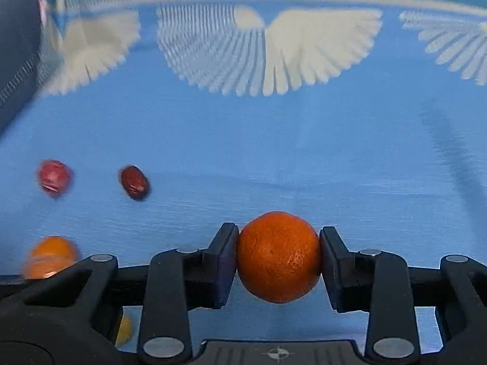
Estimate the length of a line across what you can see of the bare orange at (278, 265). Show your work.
True size ≈ 3.1 cm
Opposite edges: (278, 211), (278, 303)
Apparent size = 303 − 211 = 92 px
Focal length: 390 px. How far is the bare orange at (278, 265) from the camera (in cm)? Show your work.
Depth = focal length × true size ÷ apparent size = 390 × 3.1 ÷ 92 = 13.1 cm
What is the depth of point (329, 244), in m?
0.117
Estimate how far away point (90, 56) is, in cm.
47.9
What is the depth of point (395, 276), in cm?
8.4
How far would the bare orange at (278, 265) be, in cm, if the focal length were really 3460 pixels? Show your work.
Depth = focal length × true size ÷ apparent size = 3460 × 3.1 ÷ 92 = 116.6 cm
